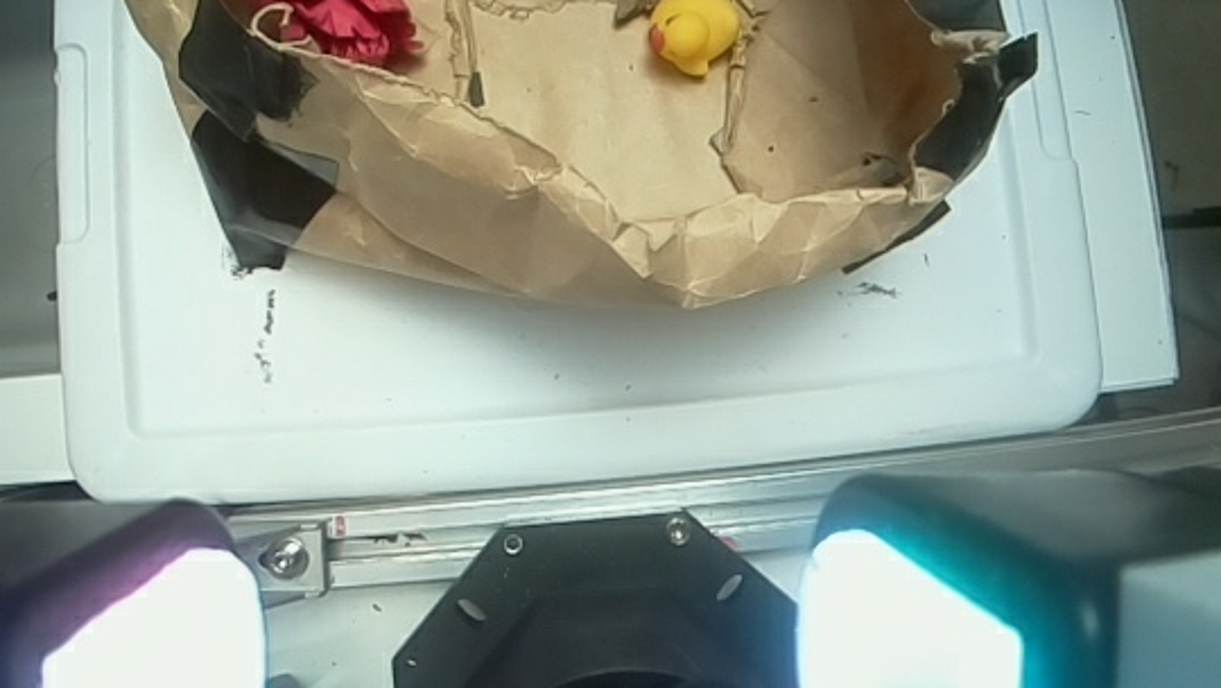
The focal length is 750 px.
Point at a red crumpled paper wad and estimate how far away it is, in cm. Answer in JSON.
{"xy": [342, 7], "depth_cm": 26.0}
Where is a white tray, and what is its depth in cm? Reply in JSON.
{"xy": [566, 376], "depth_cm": 28.7}
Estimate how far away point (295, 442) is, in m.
0.289
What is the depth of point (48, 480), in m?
0.300
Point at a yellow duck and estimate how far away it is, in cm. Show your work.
Pixel: (695, 26)
Opposite edges: (658, 2), (729, 51)
Size in the image = sqrt((729 - 658)**2 + (51 - 2)**2) = 86 px
Actual size ~ 3.3 cm
Depth = focal length * actual size / size in the image = 750 * 3.3 / 86 = 28.8 cm
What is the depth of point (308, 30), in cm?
26.0
